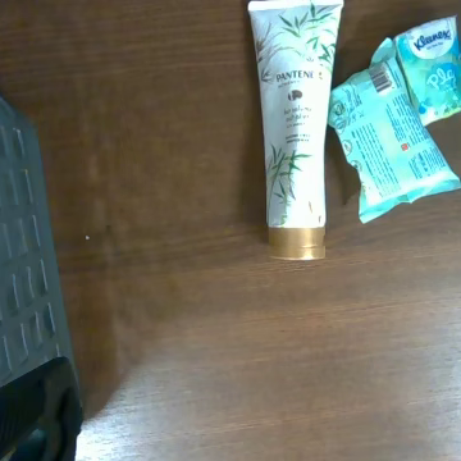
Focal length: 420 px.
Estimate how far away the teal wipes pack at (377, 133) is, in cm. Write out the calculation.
Real size ≈ 11.0 cm
Edges: (351, 77), (410, 201)
Size in pixels = sqrt((410 - 351)^2 + (201 - 77)^2) = 137 px
Distance = focal length * real size / size in pixels = 420 * 11.0 / 137 = 33.7 cm
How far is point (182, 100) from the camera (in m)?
0.359
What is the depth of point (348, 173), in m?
0.370
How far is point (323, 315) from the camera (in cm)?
39.0
